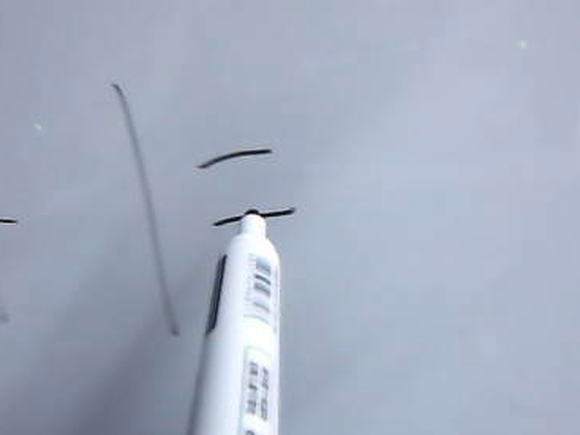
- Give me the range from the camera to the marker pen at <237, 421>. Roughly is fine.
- 4 in.
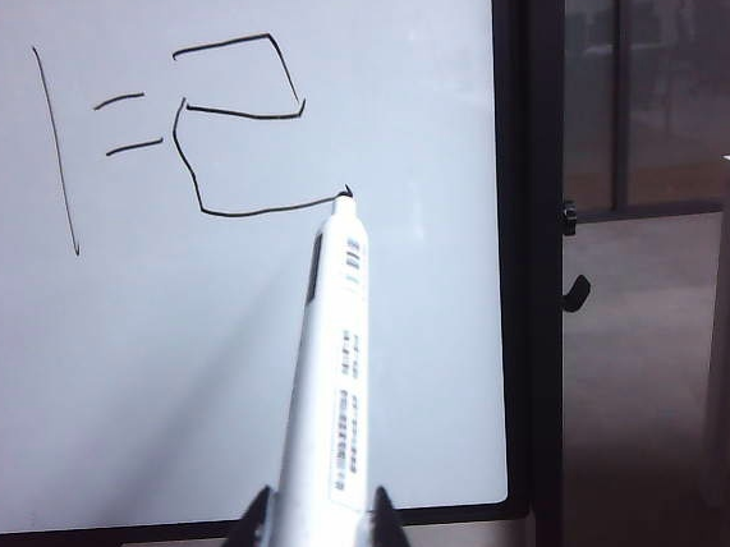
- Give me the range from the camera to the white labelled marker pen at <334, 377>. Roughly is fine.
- 4 in.
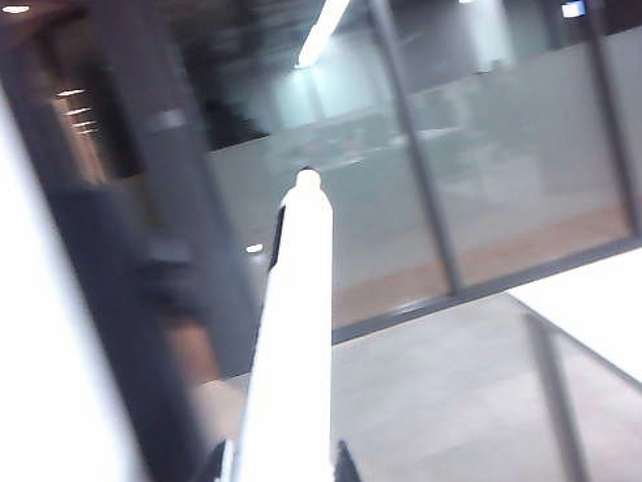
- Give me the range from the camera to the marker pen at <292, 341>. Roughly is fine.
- 4 in.
